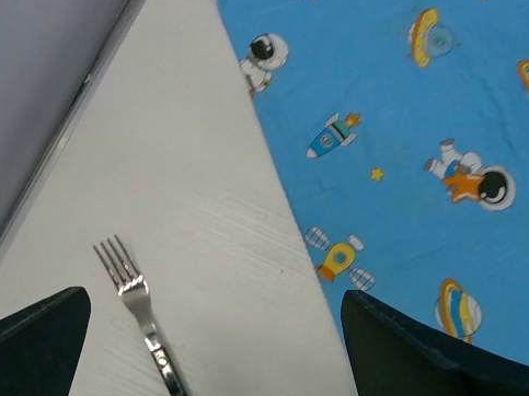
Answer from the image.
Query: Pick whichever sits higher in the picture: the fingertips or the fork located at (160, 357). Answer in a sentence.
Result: In the picture, the fingertips appear higher than the fork located at (160, 357).
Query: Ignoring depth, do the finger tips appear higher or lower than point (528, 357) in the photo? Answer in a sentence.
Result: The finger tips are higher in the photo.
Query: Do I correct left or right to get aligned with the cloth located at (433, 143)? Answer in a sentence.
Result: Aligning the TCP with the cloth located at (433, 143) requires a shift to the right.
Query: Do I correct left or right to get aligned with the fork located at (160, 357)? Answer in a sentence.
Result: Aligning the TCP with the fork located at (160, 357) requires a shift to the left.
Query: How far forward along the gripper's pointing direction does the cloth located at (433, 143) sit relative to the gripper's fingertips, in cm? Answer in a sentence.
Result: The along-axis distance from the fingertips to the cloth located at (433, 143) works out to 22.2cm.
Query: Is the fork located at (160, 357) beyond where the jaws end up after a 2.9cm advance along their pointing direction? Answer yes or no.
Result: Yes
